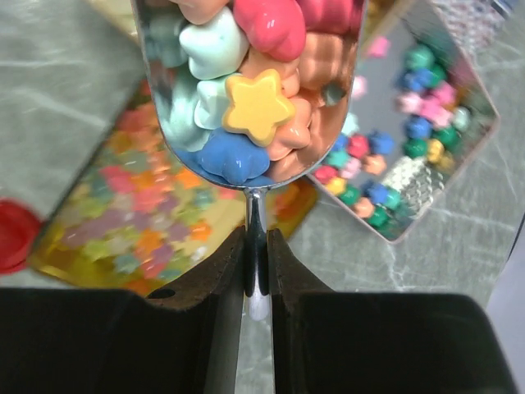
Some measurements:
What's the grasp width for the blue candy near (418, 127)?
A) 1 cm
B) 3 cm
B)
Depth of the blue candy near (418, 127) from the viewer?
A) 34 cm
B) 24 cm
A)
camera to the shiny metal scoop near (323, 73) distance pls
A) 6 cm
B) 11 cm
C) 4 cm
B)
